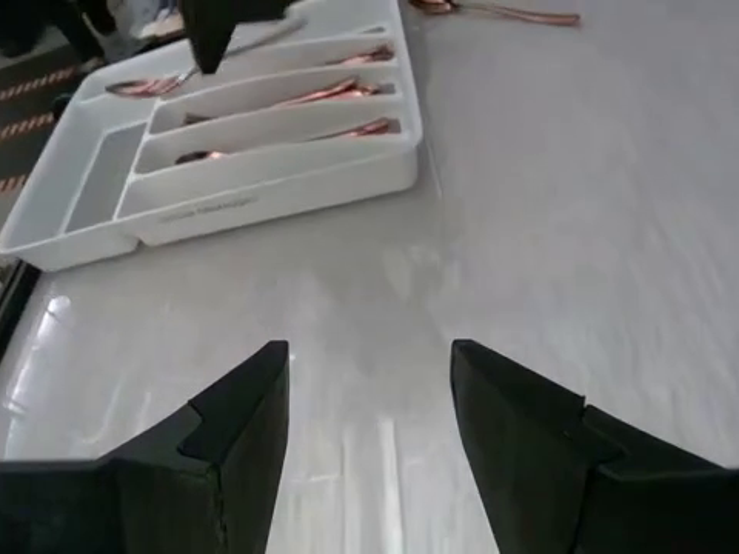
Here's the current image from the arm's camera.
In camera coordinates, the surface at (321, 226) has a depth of 402 mm.
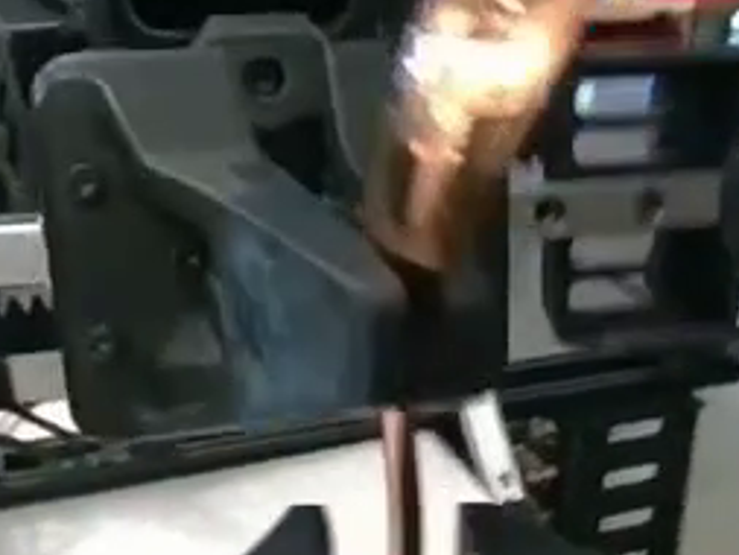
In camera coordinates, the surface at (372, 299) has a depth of 92 mm.
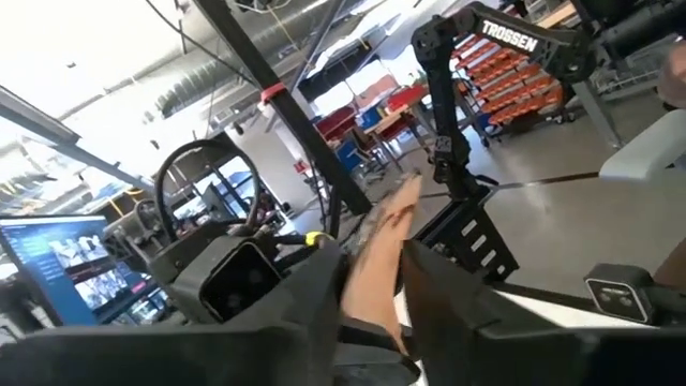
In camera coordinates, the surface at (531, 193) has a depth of 2466 mm.
